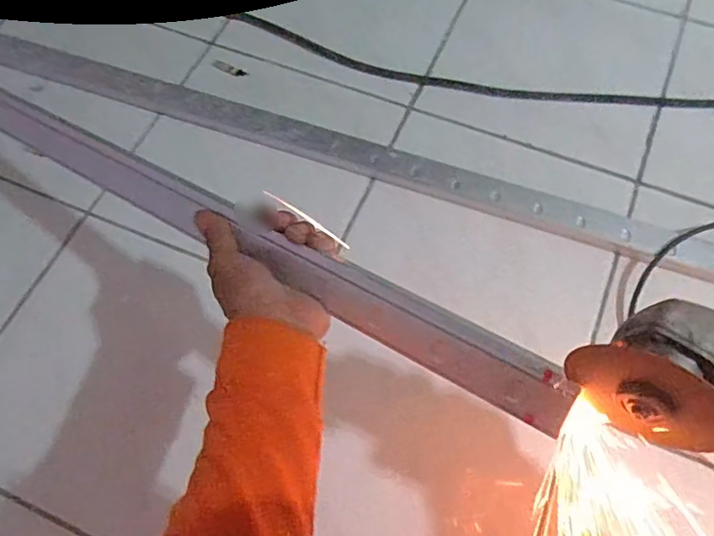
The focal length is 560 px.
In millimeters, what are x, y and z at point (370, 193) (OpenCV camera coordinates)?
(17, -89, 683)

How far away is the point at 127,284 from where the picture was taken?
64.2 cm

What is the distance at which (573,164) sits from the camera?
2.266ft

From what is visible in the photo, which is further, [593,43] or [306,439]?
[593,43]

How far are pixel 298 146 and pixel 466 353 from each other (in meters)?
0.416

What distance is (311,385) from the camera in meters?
0.369

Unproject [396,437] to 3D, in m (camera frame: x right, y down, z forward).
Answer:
(0.040, 0.171, 0.561)

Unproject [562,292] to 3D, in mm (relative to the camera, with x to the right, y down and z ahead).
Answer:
(231, 27, 629)

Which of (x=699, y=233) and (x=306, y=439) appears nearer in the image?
(x=306, y=439)

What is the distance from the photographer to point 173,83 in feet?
2.447

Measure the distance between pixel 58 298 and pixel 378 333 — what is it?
40.7cm

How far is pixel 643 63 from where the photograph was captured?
2.489ft

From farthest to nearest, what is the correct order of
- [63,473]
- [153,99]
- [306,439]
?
[153,99], [63,473], [306,439]

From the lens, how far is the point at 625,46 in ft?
2.538

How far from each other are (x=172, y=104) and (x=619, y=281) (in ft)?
1.904

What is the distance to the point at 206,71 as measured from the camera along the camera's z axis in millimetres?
760

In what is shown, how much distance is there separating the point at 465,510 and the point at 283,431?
277mm

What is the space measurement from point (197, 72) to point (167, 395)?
425 millimetres

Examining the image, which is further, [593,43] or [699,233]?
[593,43]

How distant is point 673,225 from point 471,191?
0.231m

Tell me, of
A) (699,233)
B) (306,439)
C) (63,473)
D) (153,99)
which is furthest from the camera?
(153,99)

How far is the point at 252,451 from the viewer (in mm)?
324

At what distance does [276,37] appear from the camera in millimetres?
789
